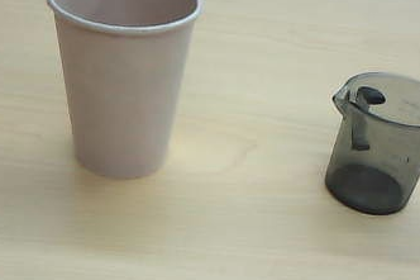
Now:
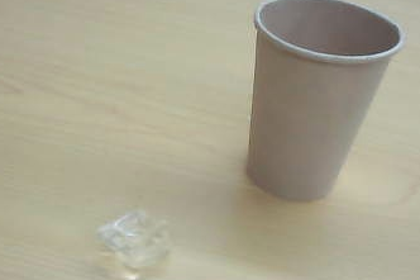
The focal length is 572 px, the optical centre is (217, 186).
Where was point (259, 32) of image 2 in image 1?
[54, 10]
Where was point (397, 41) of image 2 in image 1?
[195, 8]
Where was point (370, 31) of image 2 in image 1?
[169, 1]
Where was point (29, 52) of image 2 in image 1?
out of view
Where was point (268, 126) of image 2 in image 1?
[81, 105]
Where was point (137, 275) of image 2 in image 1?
out of view
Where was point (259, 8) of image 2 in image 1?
out of view
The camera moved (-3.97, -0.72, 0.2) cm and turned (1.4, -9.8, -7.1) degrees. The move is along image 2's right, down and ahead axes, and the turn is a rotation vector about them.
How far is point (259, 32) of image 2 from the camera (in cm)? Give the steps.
Same point in image 1: (54, 10)
Lens distortion: small
Without the rotation = (54, 10) rotated by (-1.4, 9.8, 7.1) degrees = (177, 18)
Parallax in x = 177 - 259 = -82 px
Pixels from centre = 177 - 217 = -40 px
Depth = (focal length × move right - pixels from centre × move ahead) / parallax = (572 × (-3.97) - (-40) × 0.2) / (-82) = (-2270.84 - (-8)) / (-82) = -2262.84 / (-82) = 27.6 cm
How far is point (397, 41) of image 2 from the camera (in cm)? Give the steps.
Same point in image 1: (195, 8)
Lens distortion: small
Without the rotation = (195, 8) rotated by (-1.4, 9.8, 7.1) degrees = (314, 26)
Parallax in x = 314 - 397 = -83 px
Pixels from centre = 314 - 217 = 97 px
Depth = (focal length × move right - pixels from centre × move ahead) / parallax = (572 × (-3.97) - 97 × 0.2) / (-83) = (-2270.84 - 19.4) / (-83) = -2290.24 / (-83) = 27.6 cm
